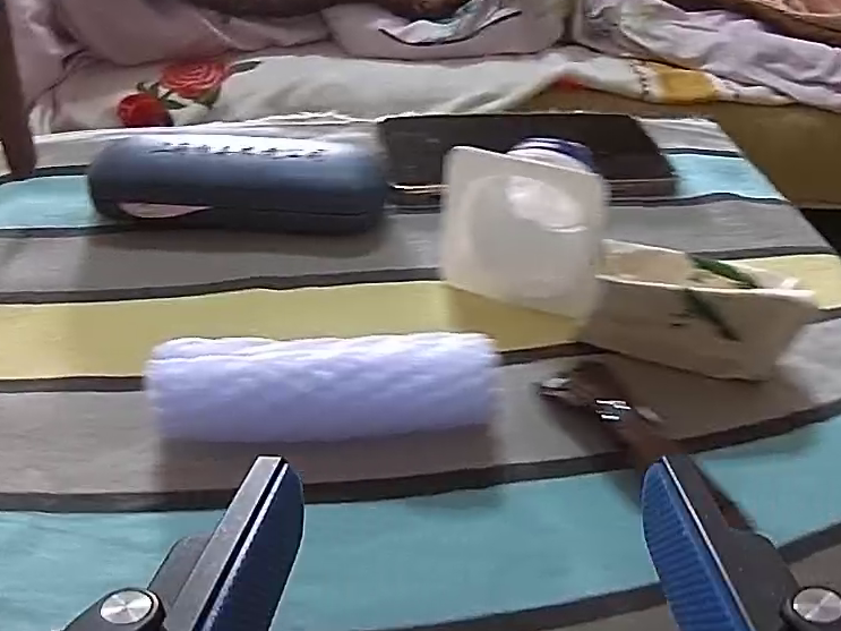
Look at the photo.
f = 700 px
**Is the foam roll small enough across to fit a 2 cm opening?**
No

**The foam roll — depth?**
Approximately 19.7 cm

